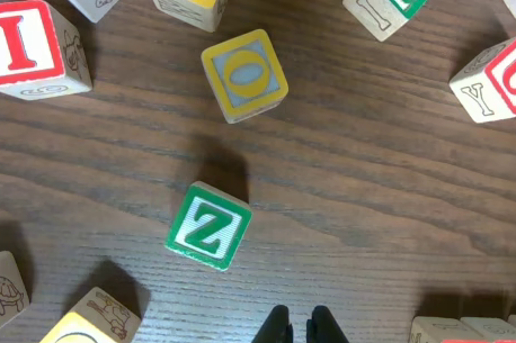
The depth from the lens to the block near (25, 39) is 5.5 inches.
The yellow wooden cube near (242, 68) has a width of 1.2 inches.
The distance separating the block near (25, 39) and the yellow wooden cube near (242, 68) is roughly 3.3 inches.
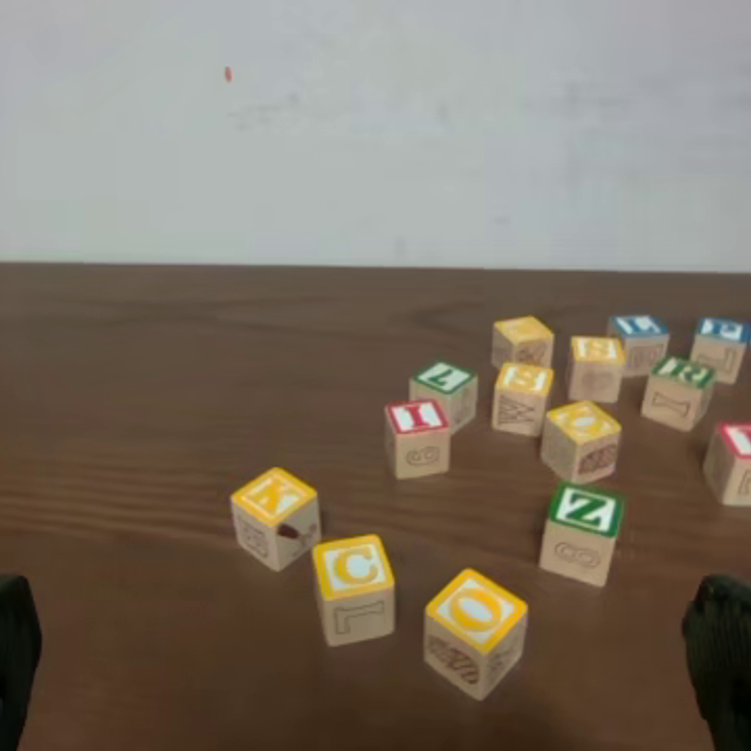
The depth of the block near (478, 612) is 10.1 inches.
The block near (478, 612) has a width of 1.6 inches.
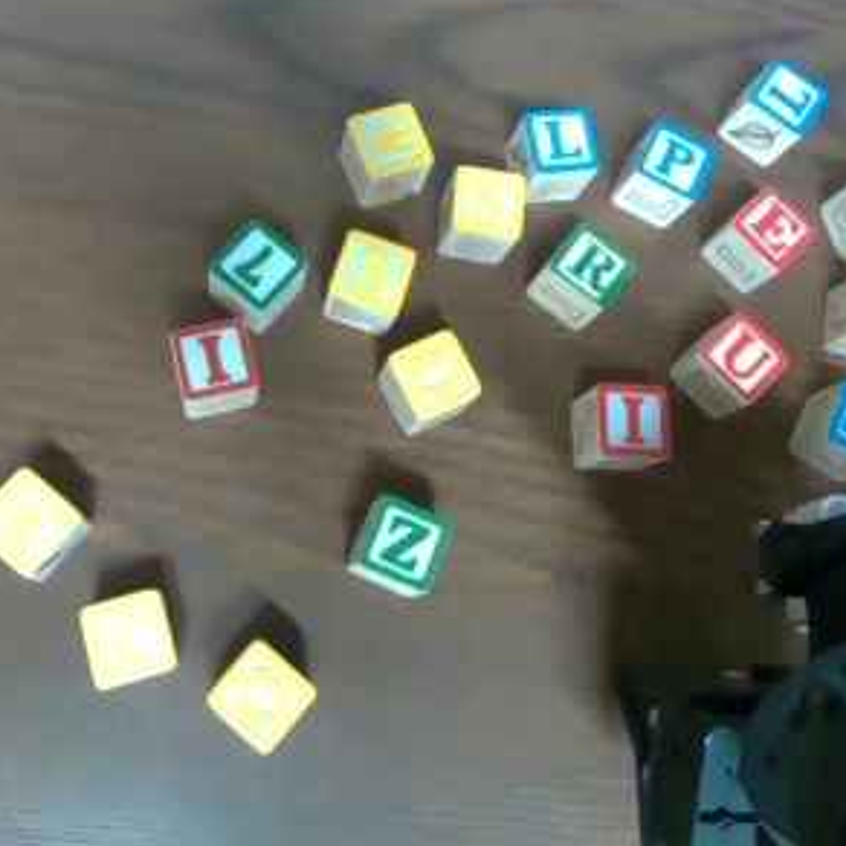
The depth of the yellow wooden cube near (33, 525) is 13.7 inches.
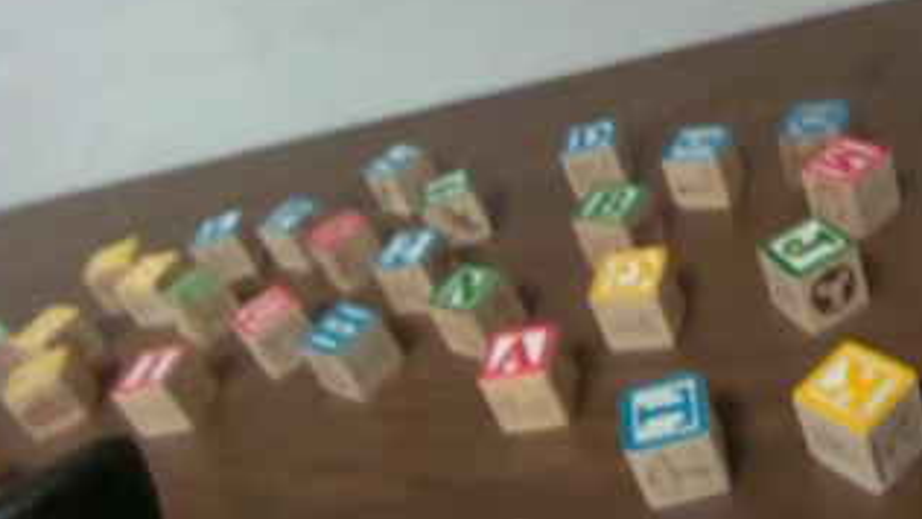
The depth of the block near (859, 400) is 11.8 inches.
